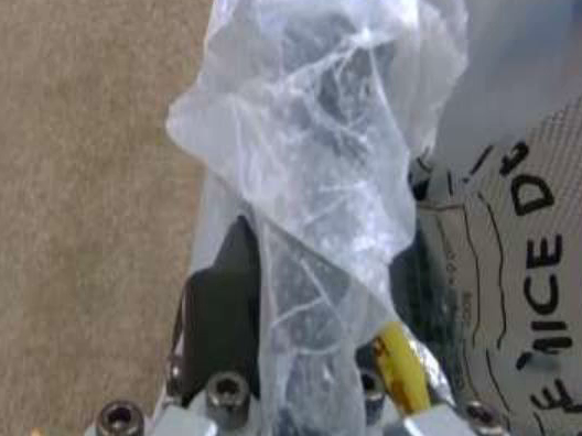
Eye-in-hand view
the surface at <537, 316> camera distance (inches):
12
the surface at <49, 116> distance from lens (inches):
18
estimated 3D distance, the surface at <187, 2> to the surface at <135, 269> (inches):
9
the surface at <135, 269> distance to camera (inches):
17
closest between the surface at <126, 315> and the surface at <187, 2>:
surface at <126, 315>
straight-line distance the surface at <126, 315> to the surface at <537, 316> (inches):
11
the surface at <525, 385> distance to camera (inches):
12
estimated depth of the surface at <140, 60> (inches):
20
